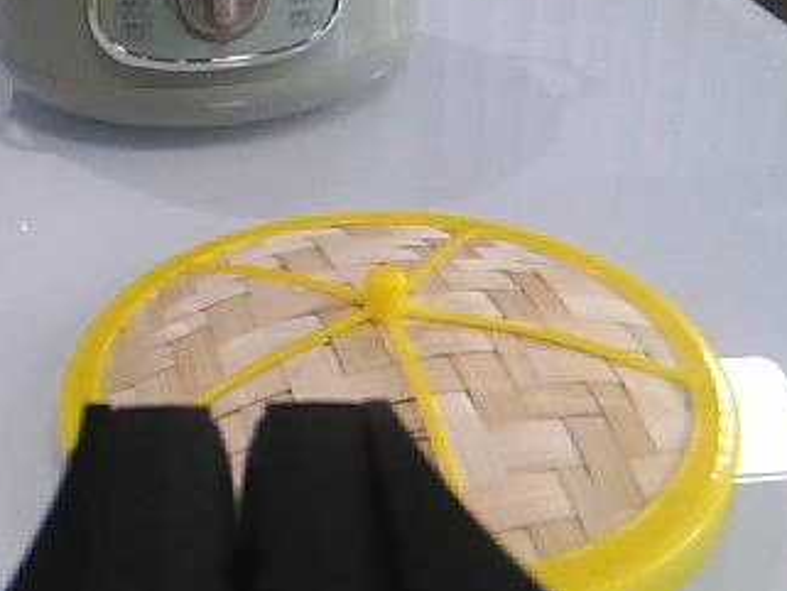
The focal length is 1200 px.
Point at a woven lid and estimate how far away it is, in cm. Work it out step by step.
Location: (481, 369)
Endpoints: (134, 283), (730, 487)
Size in pixels = sqrt((730 - 134)**2 + (487 - 283)**2) = 630 px
Real size ~ 21.5 cm
Depth = focal length * real size / size in pixels = 1200 * 21.5 / 630 = 41.0 cm
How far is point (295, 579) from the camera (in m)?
0.09
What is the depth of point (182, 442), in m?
0.11
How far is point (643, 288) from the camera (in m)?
0.44
